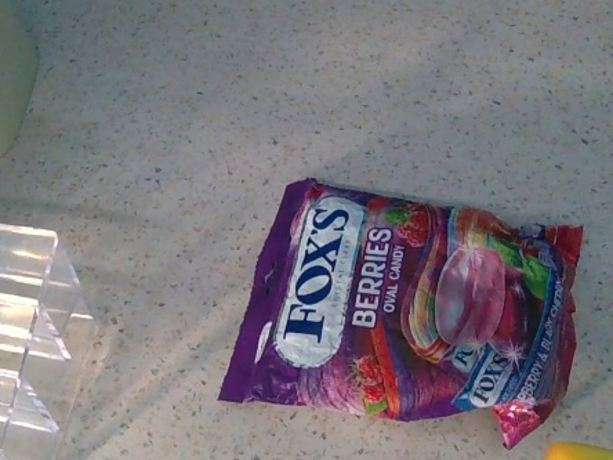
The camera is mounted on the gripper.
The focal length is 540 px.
> What length does the purple snack packet have in millimetres? Number only.
161
> Would a 58 mm slot accommodate the purple snack packet widthwise?
No
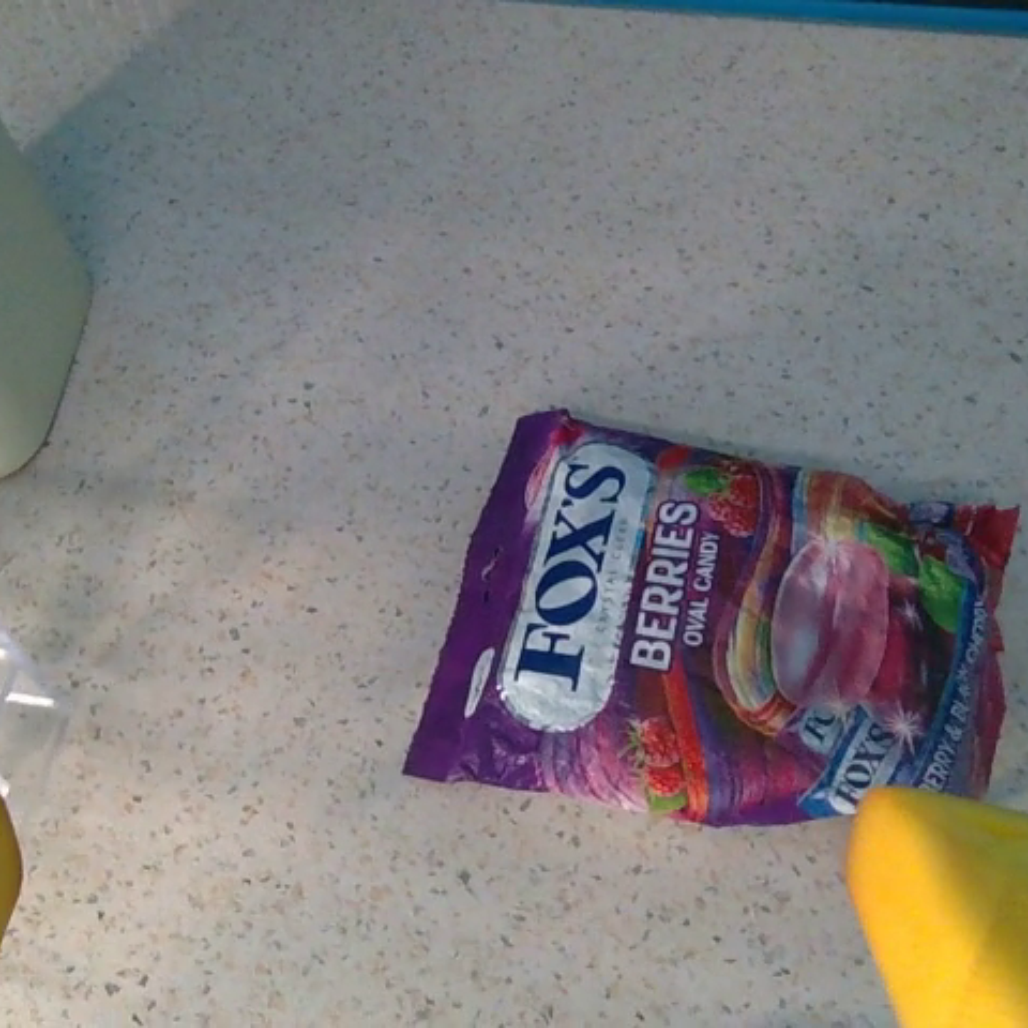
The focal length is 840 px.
> What length does the purple sweet packet have in millimetres? Number only.
161
> Would a 200 mm slot accommodate the purple sweet packet widthwise?
Yes
